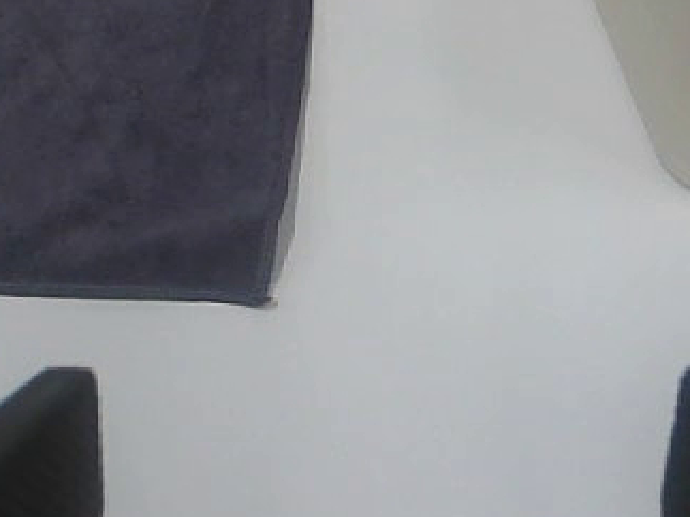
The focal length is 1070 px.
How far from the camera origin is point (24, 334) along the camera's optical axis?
41.4 cm

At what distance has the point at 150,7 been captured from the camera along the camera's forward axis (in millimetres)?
510

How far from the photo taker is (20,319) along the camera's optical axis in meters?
0.418

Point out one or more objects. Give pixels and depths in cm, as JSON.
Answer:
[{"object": "towel", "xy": [1, 35], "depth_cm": 50.1}]

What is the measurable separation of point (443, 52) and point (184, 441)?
0.217 m

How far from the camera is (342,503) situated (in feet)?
1.228

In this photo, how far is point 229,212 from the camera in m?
0.441

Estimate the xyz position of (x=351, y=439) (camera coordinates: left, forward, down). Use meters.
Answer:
(-0.002, 0.387, 0.064)

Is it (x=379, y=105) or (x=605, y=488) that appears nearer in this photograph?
(x=605, y=488)

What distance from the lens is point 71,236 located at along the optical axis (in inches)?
17.21

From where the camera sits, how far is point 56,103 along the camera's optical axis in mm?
476

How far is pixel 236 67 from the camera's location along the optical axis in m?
0.488

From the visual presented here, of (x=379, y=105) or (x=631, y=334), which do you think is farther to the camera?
(x=379, y=105)

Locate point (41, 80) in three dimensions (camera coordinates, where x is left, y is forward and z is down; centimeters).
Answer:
(13.7, 48.4, -8.1)

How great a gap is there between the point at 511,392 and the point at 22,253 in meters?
0.200

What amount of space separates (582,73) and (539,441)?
184 millimetres

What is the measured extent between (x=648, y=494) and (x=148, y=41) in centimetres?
29.5
